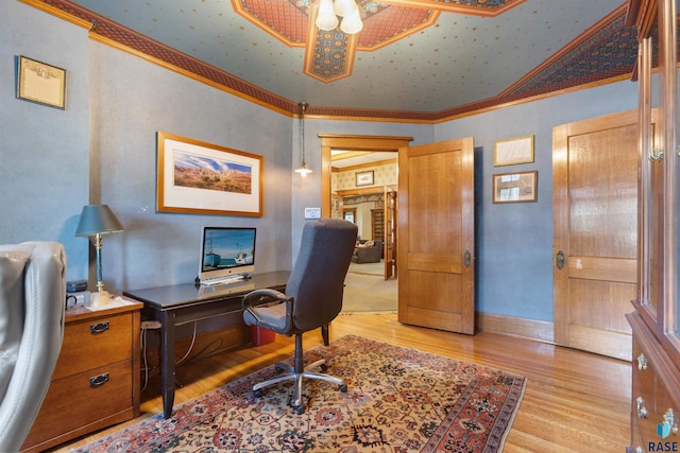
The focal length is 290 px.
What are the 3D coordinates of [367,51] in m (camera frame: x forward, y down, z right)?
(2.49, -1.48, 0.23)

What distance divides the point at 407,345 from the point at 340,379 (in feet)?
3.62

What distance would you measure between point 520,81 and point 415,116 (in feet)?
3.84

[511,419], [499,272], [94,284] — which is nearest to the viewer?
[511,419]

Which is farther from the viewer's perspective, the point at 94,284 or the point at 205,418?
the point at 94,284

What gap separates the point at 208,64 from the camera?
8.63 ft

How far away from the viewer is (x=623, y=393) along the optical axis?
81.2 inches

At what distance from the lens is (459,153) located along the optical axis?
3324 mm

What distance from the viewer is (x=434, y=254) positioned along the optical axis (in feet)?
11.4

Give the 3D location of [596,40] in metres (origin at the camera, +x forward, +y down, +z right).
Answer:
(2.32, -1.46, 2.02)

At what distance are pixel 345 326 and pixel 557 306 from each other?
7.30 ft

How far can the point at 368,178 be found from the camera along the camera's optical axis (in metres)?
8.27

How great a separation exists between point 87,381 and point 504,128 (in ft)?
13.9

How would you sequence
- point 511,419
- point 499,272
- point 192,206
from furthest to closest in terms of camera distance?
point 499,272
point 192,206
point 511,419

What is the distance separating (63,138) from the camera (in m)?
1.90

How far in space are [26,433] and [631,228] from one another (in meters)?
3.84

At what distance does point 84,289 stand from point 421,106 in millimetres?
3628

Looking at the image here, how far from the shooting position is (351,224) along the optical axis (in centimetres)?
194

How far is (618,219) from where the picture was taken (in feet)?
8.71

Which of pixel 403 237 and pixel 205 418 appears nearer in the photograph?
pixel 205 418

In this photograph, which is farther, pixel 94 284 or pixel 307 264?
pixel 94 284

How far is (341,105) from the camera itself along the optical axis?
11.6 feet

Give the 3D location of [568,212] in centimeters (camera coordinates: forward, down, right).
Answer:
(288, -14, 224)
